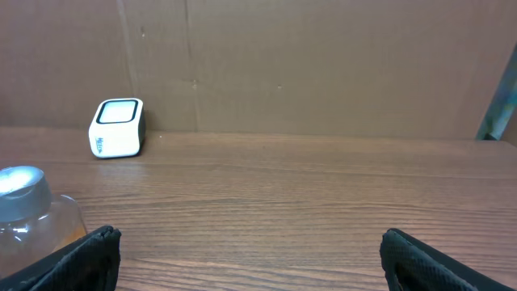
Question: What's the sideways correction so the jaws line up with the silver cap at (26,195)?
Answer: It comes to 14.7 cm to the left.

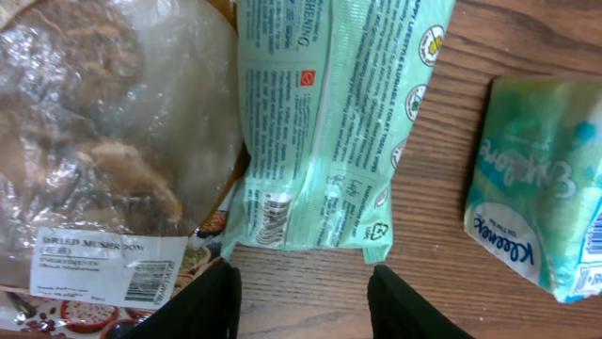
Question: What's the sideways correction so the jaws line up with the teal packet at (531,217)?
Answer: It comes to 8.6 cm to the right.

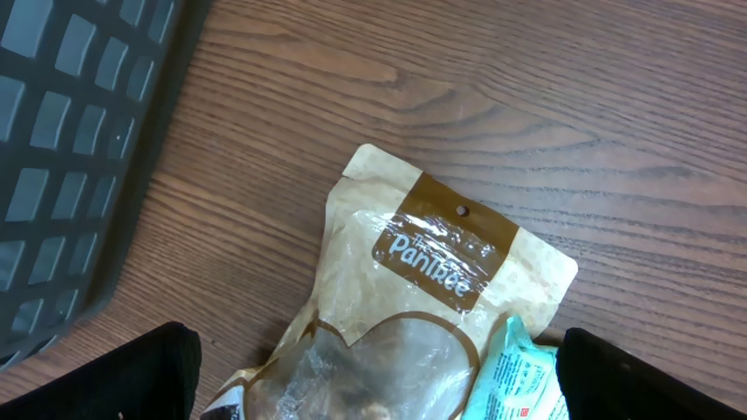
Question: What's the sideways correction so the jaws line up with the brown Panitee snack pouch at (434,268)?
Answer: It comes to 3.6 cm to the right.

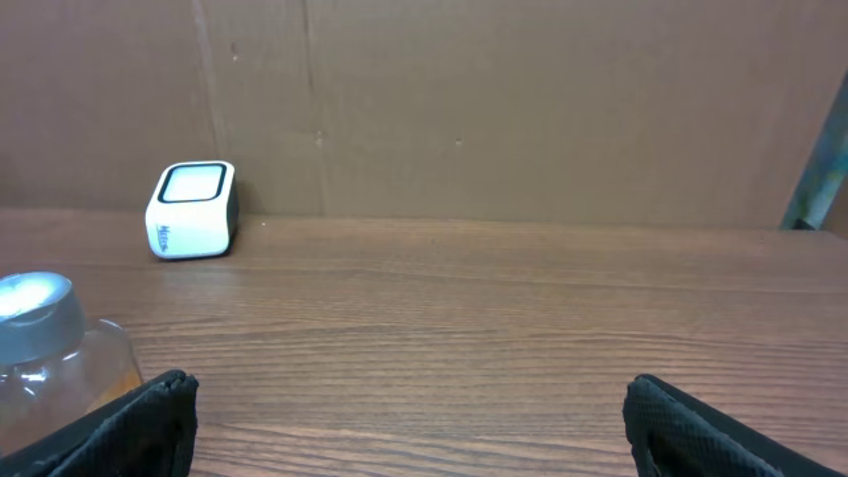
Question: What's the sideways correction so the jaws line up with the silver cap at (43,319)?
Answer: It comes to 14.7 cm to the left.

